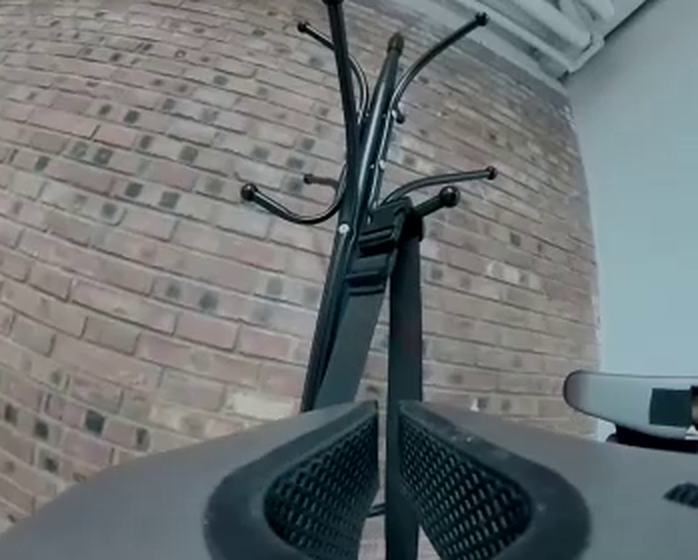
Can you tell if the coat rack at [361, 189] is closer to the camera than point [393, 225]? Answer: No
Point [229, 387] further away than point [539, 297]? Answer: No
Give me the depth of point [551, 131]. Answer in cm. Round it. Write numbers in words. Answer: Ninety-nine centimetres
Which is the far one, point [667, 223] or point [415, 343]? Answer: Point [667, 223]
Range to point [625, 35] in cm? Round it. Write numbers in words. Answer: Seventy-eight centimetres
